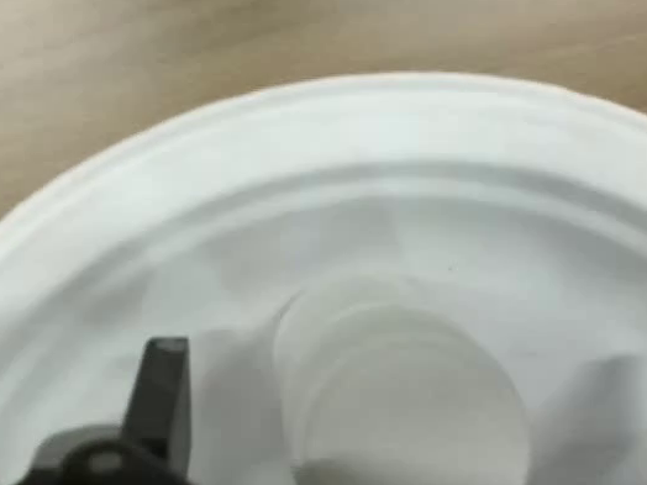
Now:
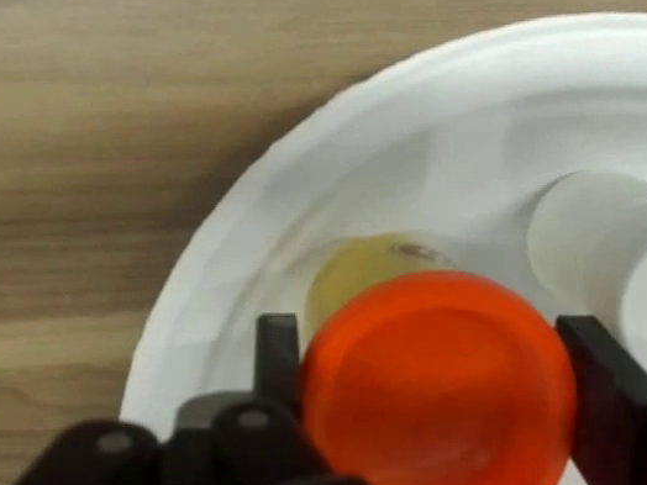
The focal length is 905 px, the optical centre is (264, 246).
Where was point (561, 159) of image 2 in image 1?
[295, 268]
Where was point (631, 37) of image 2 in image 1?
[312, 108]
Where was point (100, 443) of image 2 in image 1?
on the gripper
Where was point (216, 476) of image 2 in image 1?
on the gripper
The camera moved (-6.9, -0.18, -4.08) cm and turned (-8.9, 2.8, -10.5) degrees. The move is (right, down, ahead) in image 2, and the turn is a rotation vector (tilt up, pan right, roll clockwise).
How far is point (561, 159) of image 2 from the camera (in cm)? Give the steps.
In image 1: (295, 268)
Lens distortion: small
Corrected for the turn = (295, 268) rotated by (8.9, -2.8, 10.5) degrees = (259, 129)
Parallax in x = 259 - 561 = -302 px
Pixels from centre = 259 - 264 = -5 px
Depth = (focal length * move right - pixels from centre * move ahead) / parallax = (905 * (-6.9) - (-5) * (-4.08)) / (-302) = (-6244.5 - 20.4) / (-302) = -6264.9 / (-302) = 20.7 cm
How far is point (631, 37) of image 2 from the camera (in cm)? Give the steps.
In image 1: (312, 108)
Lens distortion: small
Corrected for the turn = (312, 108) rotated by (8.9, -2.8, 10.5) degrees = (307, -32)
Parallax in x = 307 - 631 = -324 px
Pixels from centre = 307 - 264 = 43 px
Depth = (focal length * move right - pixels from centre * move ahead) / parallax = (905 * (-6.9) - 43 * (-4.08)) / (-324) = (-6244.5 - (-175.44)) / (-324) = -6069.06 / (-324) = 18.7 cm
